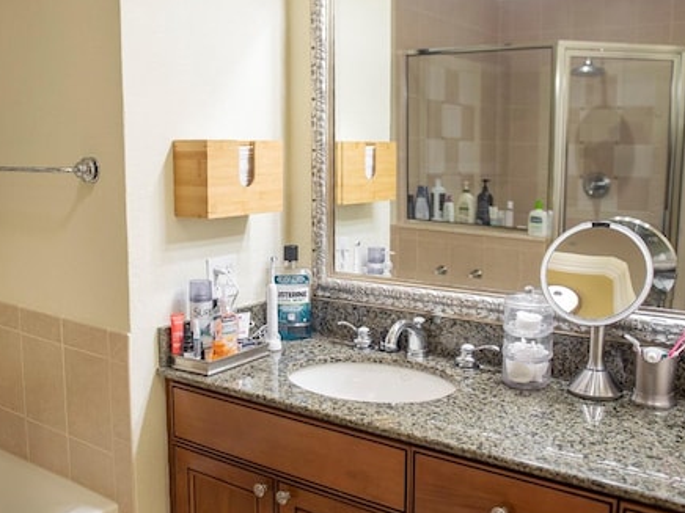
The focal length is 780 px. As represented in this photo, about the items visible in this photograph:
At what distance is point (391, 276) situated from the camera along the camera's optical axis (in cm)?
214

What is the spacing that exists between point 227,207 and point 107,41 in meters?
0.48

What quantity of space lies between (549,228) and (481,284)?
22 cm

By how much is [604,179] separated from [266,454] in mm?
991

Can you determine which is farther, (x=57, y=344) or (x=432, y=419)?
(x=57, y=344)

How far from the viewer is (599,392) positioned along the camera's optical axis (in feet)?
5.56

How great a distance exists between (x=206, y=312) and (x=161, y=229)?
0.24 m

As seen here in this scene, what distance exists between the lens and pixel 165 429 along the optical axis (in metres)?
1.99

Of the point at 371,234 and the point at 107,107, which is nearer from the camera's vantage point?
the point at 107,107

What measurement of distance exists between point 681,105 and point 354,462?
3.36ft

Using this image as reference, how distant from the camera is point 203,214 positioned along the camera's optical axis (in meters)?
1.92

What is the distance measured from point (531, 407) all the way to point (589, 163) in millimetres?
577

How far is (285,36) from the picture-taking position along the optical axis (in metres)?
2.25

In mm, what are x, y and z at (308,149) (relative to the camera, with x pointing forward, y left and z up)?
(2254, 97, 306)

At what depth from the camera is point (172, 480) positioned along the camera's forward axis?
2002 millimetres

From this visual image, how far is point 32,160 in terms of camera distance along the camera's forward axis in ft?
6.74

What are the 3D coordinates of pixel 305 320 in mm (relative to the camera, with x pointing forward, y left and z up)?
(2193, 104, -181)

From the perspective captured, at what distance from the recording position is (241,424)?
5.97 feet

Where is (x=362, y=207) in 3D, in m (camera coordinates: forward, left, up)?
(2.20, -0.05, 0.14)

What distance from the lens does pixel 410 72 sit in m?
2.11
